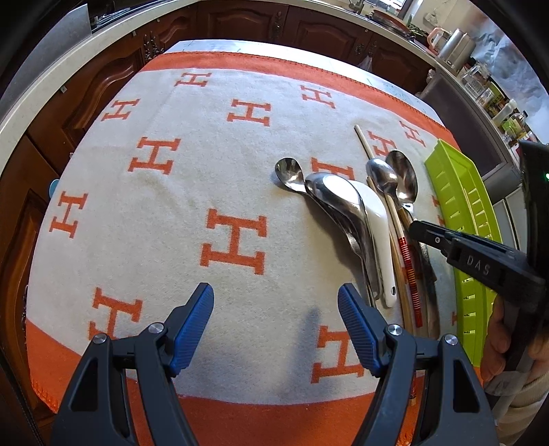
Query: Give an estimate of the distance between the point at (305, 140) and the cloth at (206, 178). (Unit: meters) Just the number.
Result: 0.108
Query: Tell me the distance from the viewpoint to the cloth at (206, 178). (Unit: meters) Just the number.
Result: 0.167
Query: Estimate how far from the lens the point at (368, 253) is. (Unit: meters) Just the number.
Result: 0.152
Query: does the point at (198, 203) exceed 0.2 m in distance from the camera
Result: No.
